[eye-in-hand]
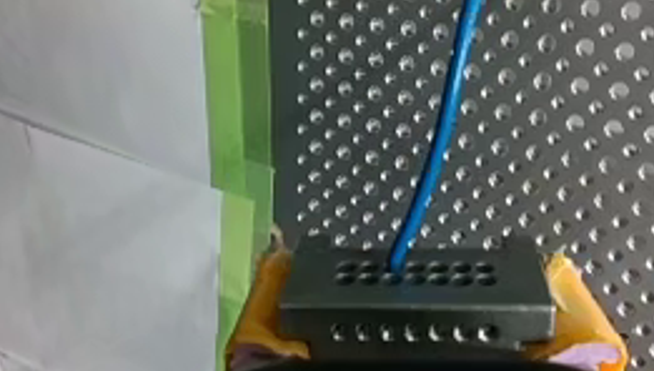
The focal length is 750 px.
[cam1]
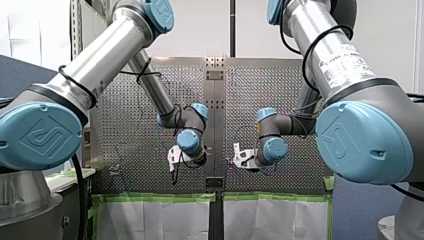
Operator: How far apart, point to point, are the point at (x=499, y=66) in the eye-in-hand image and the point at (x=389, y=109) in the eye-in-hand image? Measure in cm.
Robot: 7.3
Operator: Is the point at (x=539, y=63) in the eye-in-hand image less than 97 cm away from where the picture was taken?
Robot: Yes.
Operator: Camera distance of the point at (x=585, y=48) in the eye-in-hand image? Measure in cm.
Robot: 38.0
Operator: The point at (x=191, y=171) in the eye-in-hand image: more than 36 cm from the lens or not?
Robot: Yes.
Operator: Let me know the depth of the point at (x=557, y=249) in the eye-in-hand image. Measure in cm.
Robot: 41.8
